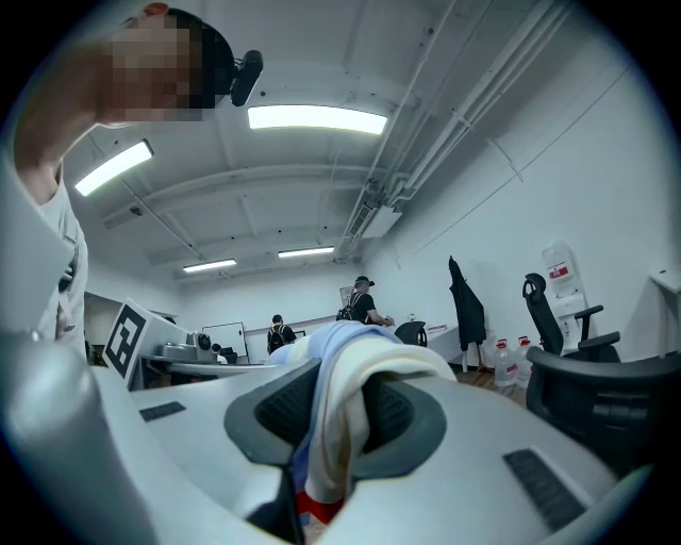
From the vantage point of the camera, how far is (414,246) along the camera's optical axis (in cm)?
265.6

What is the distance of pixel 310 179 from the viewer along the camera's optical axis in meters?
2.14

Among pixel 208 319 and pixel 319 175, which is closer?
pixel 319 175

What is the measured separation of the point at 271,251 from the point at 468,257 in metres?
3.75

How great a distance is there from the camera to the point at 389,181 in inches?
83.33

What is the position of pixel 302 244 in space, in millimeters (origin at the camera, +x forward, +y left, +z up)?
(3470, 848, 725)

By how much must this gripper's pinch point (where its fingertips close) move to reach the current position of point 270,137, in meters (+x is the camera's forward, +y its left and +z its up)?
(1.421, 0.864, 1.786)

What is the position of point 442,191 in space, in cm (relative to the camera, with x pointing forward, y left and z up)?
(189.3, -144.0, 122.1)

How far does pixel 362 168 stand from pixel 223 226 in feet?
8.78

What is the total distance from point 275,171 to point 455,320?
131.45 inches

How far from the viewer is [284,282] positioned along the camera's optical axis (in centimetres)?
405.0

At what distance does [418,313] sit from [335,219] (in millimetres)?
2496

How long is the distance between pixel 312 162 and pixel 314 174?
0.595 feet

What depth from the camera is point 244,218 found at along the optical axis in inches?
101.95

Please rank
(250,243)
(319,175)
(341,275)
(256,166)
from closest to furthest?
(256,166) < (319,175) < (250,243) < (341,275)

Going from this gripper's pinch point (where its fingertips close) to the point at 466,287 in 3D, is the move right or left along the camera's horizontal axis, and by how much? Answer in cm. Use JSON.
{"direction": "right", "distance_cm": 147.2}

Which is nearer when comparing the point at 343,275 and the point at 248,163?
the point at 248,163

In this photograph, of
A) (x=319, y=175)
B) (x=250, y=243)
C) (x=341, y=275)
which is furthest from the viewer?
(x=341, y=275)

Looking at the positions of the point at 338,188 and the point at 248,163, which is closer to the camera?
the point at 248,163

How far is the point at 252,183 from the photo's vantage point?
6.244ft

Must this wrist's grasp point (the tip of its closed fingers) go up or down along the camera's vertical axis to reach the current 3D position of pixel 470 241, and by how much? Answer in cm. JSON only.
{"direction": "up", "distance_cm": 49.8}

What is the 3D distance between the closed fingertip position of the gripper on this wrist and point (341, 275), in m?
4.43

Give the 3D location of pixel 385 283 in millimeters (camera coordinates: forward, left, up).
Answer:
(3702, -1064, -163)

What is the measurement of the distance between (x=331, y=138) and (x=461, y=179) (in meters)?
1.76

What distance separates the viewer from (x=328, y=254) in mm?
4183

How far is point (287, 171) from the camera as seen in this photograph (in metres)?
2.02

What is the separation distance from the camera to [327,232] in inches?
143.25
